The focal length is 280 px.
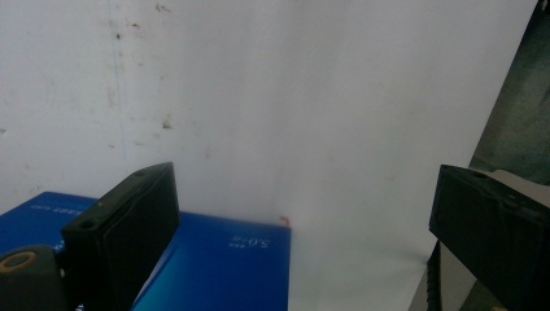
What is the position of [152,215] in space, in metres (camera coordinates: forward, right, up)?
(0.077, -0.034, -0.016)

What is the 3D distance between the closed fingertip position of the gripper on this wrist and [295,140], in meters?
0.124

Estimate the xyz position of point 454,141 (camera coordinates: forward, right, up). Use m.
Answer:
(0.228, 0.146, 0.011)

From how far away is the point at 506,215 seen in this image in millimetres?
65

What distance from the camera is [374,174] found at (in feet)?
0.796

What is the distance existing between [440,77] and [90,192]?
1.057ft

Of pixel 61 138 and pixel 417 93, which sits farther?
pixel 61 138

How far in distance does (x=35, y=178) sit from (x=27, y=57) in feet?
0.374

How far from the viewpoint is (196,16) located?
0.205m

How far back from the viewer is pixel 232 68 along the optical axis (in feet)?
0.711

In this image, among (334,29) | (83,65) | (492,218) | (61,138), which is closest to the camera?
(492,218)

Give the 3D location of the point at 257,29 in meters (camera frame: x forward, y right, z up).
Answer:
(0.205, -0.013, 0.093)

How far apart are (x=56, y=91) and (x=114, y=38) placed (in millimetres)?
73

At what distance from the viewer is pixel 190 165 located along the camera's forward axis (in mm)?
251

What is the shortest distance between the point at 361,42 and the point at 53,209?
0.964ft

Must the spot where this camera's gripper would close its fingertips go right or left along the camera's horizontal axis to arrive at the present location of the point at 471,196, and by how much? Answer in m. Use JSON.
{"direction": "right", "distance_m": 0.044}

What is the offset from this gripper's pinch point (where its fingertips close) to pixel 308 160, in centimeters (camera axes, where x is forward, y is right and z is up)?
(12.8, 1.8, 0.4)

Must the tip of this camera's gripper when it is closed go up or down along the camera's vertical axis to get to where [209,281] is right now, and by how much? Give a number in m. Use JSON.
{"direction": "down", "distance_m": 0.082}

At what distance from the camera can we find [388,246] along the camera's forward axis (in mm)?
271

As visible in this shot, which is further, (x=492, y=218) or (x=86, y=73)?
(x=86, y=73)

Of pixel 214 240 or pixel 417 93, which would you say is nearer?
pixel 417 93

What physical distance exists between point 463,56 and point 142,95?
0.249 m

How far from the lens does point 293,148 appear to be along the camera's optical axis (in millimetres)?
238

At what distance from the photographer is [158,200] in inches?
3.14

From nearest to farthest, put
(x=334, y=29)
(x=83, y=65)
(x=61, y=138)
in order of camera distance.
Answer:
(x=334, y=29) < (x=83, y=65) < (x=61, y=138)

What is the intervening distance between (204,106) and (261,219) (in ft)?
0.381

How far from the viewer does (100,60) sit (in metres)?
0.222
